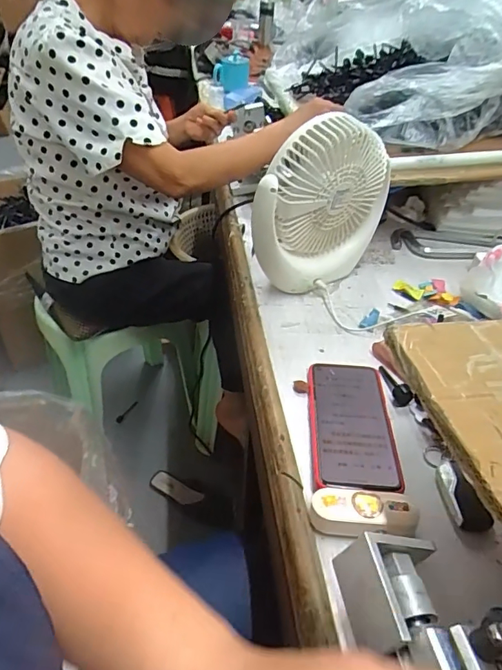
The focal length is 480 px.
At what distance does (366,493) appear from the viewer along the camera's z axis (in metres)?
0.40

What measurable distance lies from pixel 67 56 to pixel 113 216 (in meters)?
0.27

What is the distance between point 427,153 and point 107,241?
56.5cm

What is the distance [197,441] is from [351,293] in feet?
2.47

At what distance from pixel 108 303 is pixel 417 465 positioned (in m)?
0.68

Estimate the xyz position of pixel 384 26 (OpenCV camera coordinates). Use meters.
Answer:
(0.321, -0.739, 1.154)

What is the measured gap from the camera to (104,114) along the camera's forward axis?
2.258 feet

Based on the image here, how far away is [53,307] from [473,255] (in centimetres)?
79.9

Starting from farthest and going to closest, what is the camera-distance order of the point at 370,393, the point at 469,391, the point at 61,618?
the point at 370,393, the point at 469,391, the point at 61,618

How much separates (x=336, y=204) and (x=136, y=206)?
17.19 inches

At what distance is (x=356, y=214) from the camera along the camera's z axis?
2.076ft

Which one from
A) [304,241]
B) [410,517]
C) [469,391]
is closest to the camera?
[469,391]

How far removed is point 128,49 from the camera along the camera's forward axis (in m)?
0.80

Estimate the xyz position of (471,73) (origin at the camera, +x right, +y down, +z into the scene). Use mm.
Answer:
(337, -399, 736)

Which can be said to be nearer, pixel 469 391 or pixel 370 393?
pixel 469 391

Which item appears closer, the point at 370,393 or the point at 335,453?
the point at 335,453

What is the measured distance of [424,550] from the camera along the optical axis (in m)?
0.31

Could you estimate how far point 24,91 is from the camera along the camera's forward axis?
0.72m

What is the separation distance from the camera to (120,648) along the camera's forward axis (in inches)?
8.68

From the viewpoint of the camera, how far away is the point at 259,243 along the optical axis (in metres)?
0.63

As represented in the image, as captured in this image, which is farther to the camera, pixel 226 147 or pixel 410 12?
pixel 410 12

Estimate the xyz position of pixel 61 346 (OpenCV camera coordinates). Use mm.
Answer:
(-414, 26, 1052)

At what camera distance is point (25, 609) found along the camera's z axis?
0.756 ft
